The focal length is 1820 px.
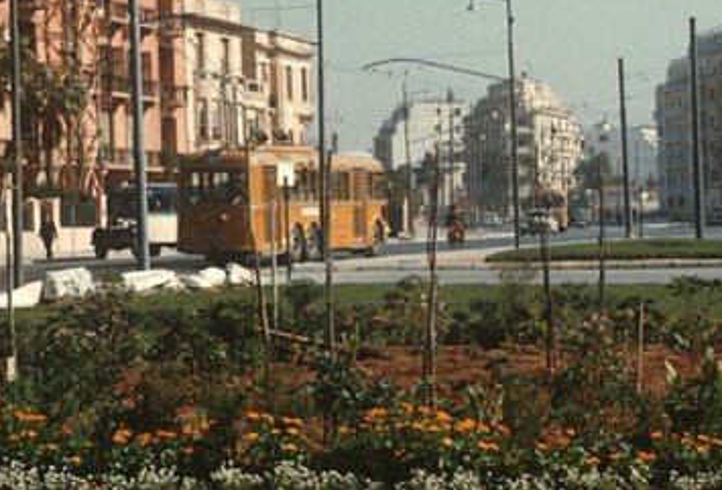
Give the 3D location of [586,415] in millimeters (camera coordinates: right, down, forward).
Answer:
(1419, 1075, 11412)

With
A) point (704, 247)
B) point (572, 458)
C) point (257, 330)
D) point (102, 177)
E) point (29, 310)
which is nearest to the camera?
point (572, 458)

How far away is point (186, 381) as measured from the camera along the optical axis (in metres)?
13.0

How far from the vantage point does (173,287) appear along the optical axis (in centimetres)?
3067

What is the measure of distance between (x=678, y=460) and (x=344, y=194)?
41419 millimetres

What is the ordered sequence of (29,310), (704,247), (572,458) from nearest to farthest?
(572,458), (29,310), (704,247)

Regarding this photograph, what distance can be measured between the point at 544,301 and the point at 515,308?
310mm

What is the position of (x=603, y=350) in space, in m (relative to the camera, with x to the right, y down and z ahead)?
(1.74, 0.76, 13.02)

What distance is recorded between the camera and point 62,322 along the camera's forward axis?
47.4ft

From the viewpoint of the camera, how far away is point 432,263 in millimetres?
13083

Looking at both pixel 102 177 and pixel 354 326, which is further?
pixel 102 177

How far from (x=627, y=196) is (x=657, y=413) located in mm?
52536

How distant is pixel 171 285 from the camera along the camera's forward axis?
30859 millimetres

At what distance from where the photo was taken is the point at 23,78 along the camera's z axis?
66.2m

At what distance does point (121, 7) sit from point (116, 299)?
65910mm

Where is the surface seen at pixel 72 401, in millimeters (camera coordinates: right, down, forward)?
(-1890, 1026, 12028)

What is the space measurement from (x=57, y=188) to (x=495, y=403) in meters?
60.4

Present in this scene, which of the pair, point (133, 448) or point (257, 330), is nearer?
point (133, 448)

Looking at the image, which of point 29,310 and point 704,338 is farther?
point 29,310

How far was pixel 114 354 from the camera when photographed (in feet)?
44.7

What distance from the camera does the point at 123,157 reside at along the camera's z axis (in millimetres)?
80033

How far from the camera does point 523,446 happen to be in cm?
1070

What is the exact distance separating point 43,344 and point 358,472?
4272 mm
